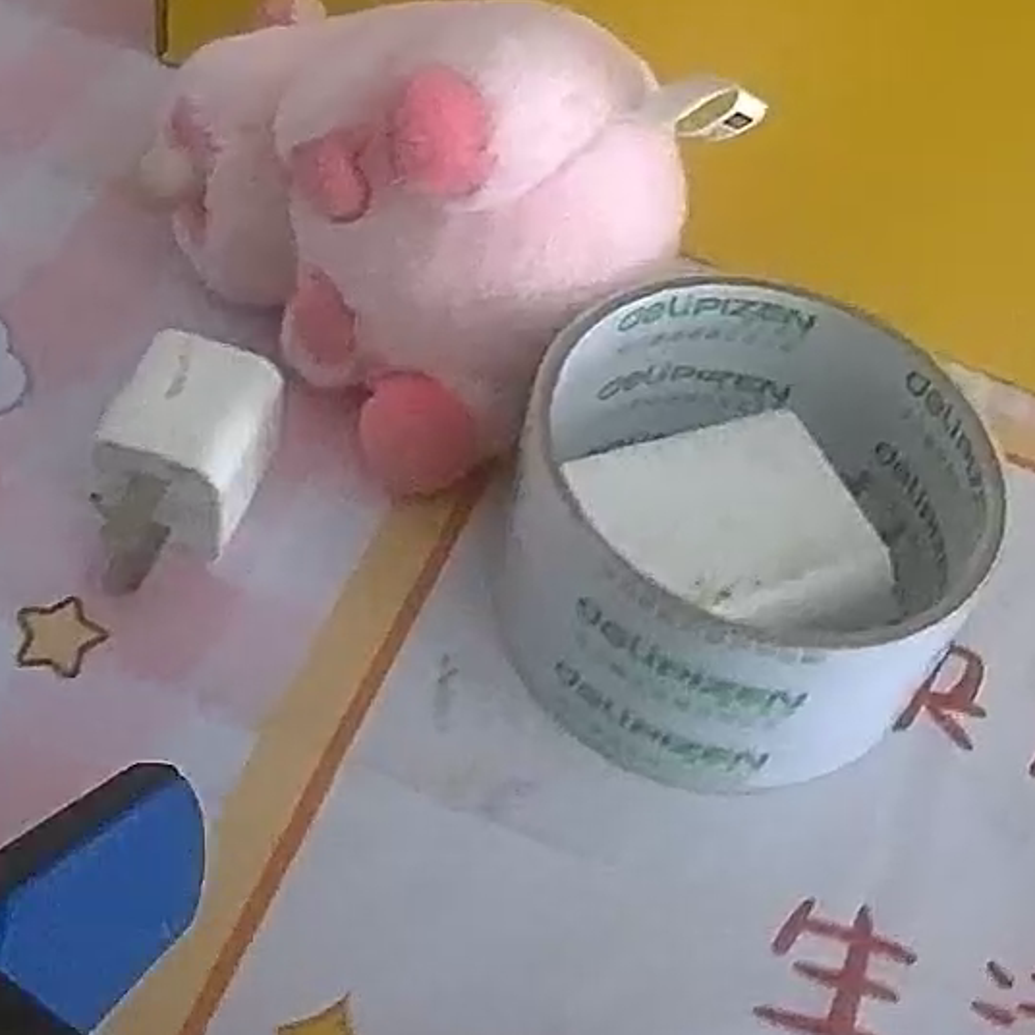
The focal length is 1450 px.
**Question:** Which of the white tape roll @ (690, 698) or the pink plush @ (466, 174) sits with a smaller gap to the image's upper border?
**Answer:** the pink plush

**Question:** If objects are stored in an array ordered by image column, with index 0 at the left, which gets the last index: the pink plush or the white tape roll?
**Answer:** the white tape roll

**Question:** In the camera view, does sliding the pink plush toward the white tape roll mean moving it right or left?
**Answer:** right

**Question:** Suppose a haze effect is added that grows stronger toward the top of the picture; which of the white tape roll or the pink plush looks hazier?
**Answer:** the pink plush

